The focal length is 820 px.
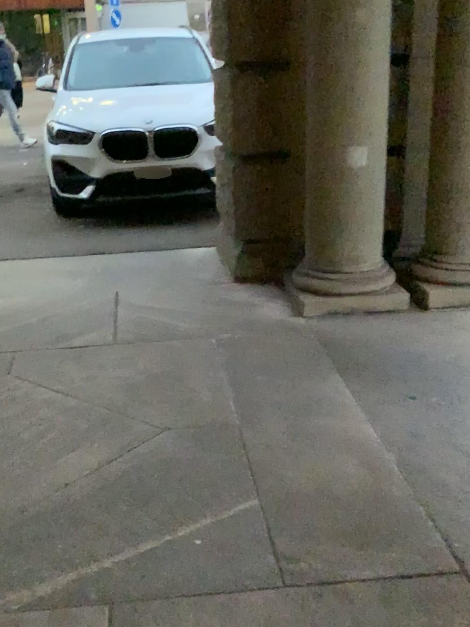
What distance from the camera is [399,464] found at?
2857 mm

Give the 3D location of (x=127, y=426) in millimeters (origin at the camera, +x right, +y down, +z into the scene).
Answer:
(-419, 441, 3177)

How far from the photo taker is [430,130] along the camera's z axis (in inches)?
174

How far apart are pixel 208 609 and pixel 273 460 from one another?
0.82 m

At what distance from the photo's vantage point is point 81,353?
154 inches

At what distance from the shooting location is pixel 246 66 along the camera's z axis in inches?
183

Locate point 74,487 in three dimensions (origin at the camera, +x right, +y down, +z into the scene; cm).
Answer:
(-55, 59, 275)

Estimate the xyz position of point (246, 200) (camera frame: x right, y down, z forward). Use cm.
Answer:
(7, -68, 491)

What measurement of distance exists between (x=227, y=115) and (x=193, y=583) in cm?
314

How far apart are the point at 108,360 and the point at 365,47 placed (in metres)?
1.97

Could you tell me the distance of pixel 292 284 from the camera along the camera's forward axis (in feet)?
15.1

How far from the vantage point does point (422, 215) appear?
16.0ft

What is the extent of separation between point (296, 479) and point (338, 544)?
39 cm

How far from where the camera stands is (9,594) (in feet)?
7.28

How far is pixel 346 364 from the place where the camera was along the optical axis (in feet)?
12.2

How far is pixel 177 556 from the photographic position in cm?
238
